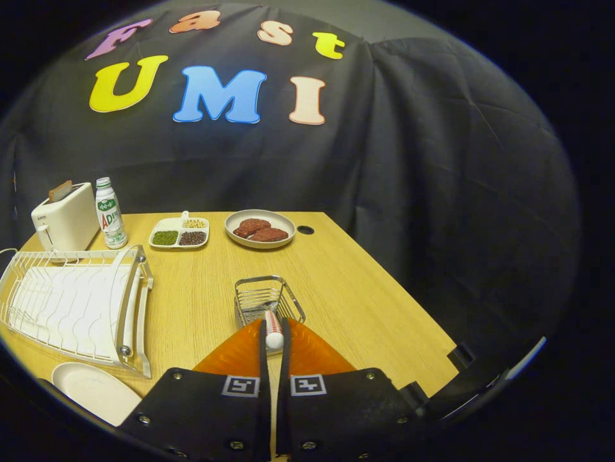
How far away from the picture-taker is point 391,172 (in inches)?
35.68

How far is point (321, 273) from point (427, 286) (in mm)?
623

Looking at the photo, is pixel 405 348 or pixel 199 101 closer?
pixel 405 348

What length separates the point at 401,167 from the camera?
860mm

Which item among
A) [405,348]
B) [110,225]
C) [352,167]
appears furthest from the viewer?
[352,167]

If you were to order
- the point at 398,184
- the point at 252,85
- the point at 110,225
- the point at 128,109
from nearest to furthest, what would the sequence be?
the point at 110,225, the point at 128,109, the point at 252,85, the point at 398,184

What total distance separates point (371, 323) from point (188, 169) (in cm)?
81.1

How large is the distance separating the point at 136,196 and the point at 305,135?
77.2 cm

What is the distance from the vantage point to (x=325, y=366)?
7.9cm

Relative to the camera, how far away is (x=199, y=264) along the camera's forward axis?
0.386 m

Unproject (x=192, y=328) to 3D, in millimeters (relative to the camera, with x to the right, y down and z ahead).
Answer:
(-165, 166, 244)

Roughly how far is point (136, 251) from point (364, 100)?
1200 millimetres

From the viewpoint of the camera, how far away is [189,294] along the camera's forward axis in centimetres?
30.5

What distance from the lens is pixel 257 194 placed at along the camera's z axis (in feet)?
2.852

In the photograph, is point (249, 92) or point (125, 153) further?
point (249, 92)

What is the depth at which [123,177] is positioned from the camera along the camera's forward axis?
540mm

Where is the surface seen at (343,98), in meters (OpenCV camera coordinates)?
(0.211, -0.756, 0.840)

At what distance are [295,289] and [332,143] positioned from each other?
821 mm

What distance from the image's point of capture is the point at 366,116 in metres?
0.918

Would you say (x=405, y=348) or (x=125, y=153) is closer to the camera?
(x=405, y=348)

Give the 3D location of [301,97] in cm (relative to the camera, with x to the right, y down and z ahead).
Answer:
(0.1, -69.0, 76.2)

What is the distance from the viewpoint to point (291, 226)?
1.853 feet

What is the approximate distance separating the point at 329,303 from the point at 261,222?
318 mm
